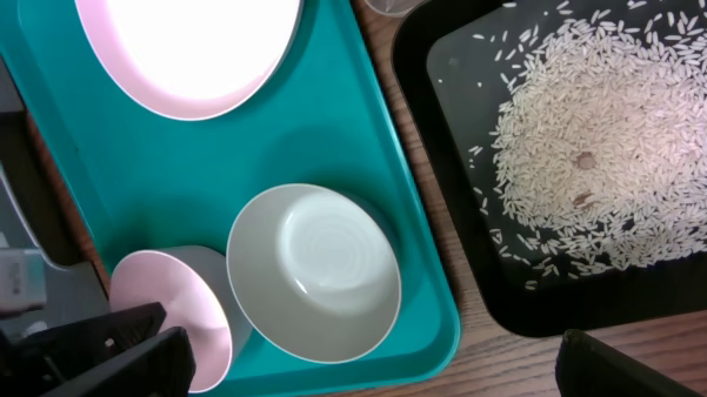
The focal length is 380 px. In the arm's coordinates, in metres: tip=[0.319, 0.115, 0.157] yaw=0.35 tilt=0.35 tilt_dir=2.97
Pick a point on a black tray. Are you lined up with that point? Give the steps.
Black tray: pixel (701, 282)
Where the gripper would land: (447, 208)
Gap right in the picture: about 0.133 m
Gap up in the picture: about -0.027 m
Picture right, in the arm's axes = (cos(yaw), sin(yaw)) = (cos(0.35), sin(0.35)) = (0.939, 0.343)
Picture up, in the arm's axes = (-sin(yaw), cos(yaw)) = (-0.343, 0.939)
Move = gap right * picture right + gap up * picture up = 0.133 * (0.939, 0.343) + (-0.027) * (-0.343, 0.939) = (0.134, 0.020) m
Goal = tip + move = (0.319, 0.115) + (0.134, 0.020) = (0.453, 0.135) m
Distance to move = sqrt(0.134^2 + 0.020^2) = 0.135 m
Lined up (within 0.02 m)? 0.135 >= 0.02, so no
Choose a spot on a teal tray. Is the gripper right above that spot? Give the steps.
Teal tray: pixel (162, 175)
Where the gripper would land: (447, 208)
Gap right in the picture: about -0.238 m
Gap up in the picture: about 0.003 m
Picture right, in the arm's axes = (cos(yaw), sin(yaw)) = (cos(0.35), sin(0.35)) = (0.939, 0.343)
Picture up, in the arm's axes = (-sin(yaw), cos(yaw)) = (-0.343, 0.939)
Move = gap right * picture right + gap up * picture up = -0.238 * (0.939, 0.343) + 0.003 * (-0.343, 0.939) = (-0.225, -0.079) m
Goal = tip + move = (0.319, 0.115) + (-0.225, -0.079) = (0.094, 0.036) m
Distance to move = sqrt((-0.225)^2 + (-0.079)^2) = 0.238 m
Lined up (within 0.02 m)? 0.238 >= 0.02, so no
